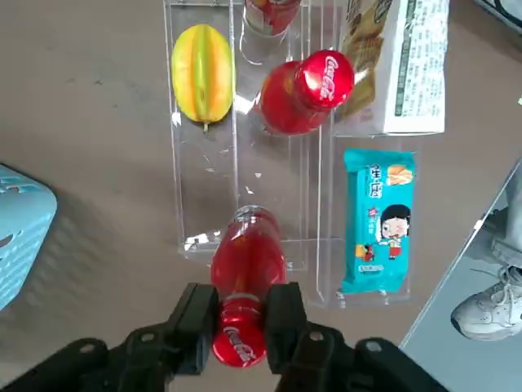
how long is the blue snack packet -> Roughly 4.6 inches
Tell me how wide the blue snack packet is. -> Roughly 2.0 inches
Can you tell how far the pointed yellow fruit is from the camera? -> Roughly 13.0 inches
